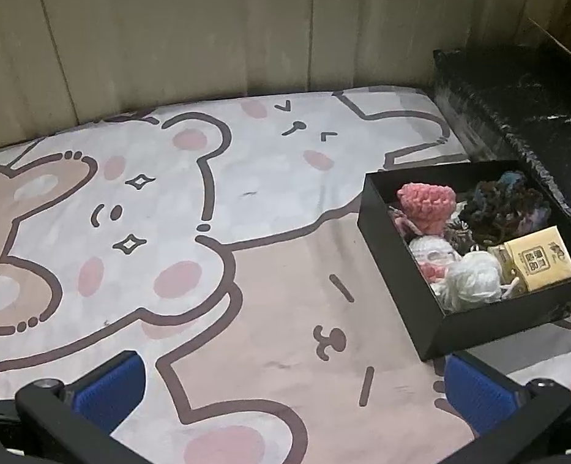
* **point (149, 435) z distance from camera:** 33 centimetres
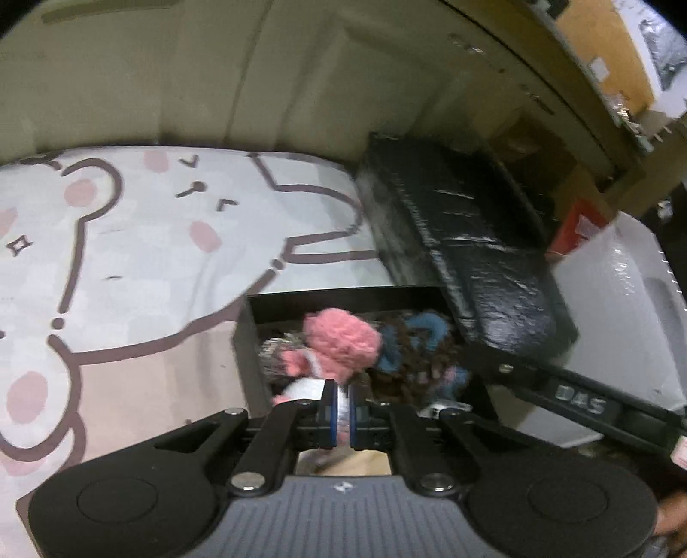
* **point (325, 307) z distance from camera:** 27 centimetres
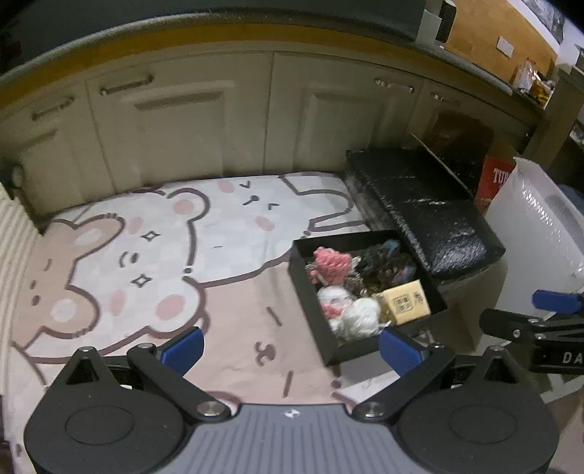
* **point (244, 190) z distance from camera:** 56 centimetres
